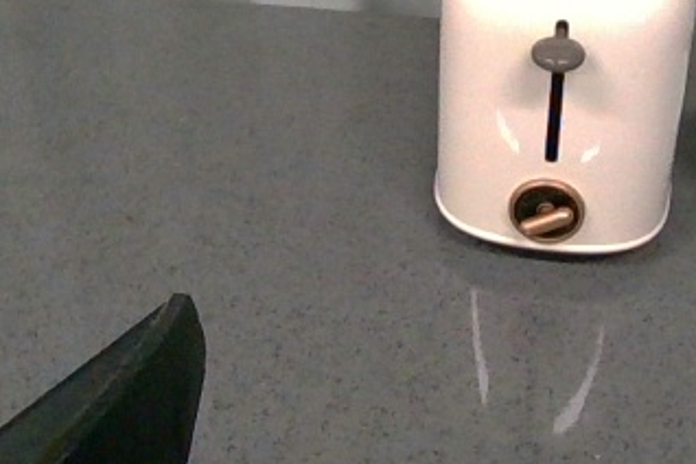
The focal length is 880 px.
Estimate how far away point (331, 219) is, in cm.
51.1
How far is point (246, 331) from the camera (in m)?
0.432
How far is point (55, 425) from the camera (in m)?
0.076
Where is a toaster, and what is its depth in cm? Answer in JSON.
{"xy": [565, 47], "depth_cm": 38.8}
